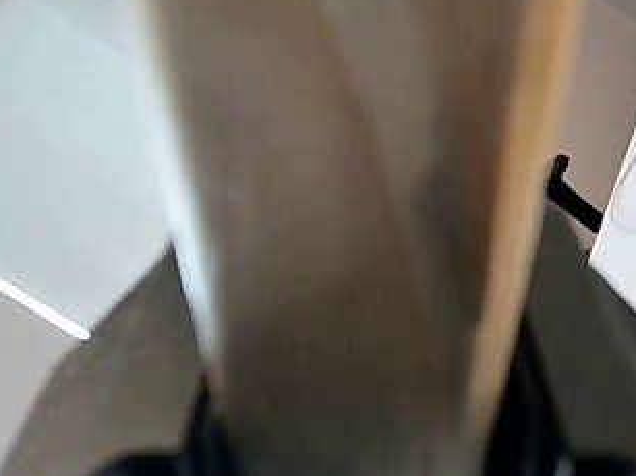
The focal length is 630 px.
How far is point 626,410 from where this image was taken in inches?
2.22

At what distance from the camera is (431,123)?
46mm

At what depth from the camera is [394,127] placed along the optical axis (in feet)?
0.15

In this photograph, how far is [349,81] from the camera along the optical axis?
0.147ft

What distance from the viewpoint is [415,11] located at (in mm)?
42

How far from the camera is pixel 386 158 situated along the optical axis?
0.157 ft

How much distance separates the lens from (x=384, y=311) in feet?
0.18

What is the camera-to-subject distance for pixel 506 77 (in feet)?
0.15
